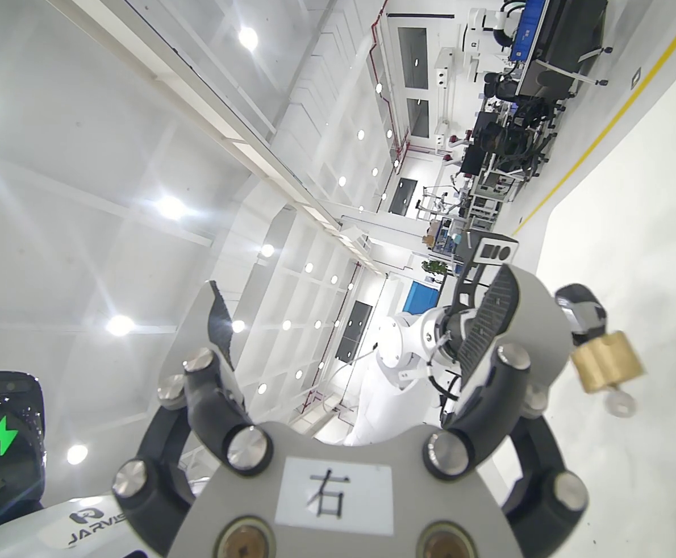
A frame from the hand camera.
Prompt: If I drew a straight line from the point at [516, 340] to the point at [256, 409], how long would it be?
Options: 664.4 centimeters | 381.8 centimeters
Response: 664.4 centimeters

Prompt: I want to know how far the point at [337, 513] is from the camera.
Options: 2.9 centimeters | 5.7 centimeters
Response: 5.7 centimeters

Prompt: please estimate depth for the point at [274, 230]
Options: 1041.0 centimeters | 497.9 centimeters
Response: 497.9 centimeters

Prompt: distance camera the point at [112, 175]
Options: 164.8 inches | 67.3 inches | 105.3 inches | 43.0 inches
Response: 105.3 inches

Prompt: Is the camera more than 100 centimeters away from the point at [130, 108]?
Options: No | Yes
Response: Yes

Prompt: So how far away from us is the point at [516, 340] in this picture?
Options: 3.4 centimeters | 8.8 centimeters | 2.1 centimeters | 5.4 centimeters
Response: 8.8 centimeters

